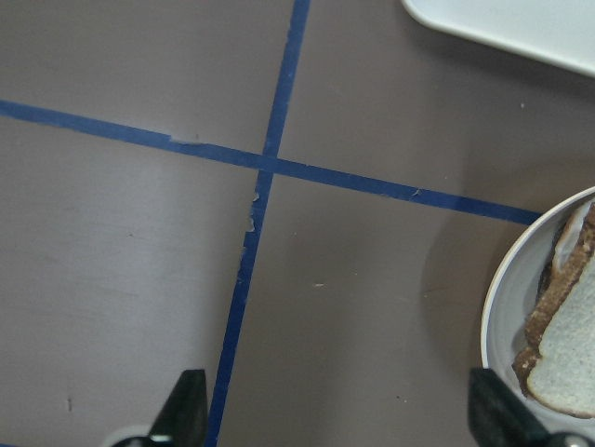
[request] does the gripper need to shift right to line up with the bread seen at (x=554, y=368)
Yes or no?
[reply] yes
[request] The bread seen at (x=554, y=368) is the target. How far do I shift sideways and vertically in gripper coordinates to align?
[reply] Right by 15.3 centimetres / down by 5.0 centimetres.
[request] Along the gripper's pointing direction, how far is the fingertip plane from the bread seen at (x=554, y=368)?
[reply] Approximately 11.7 centimetres.
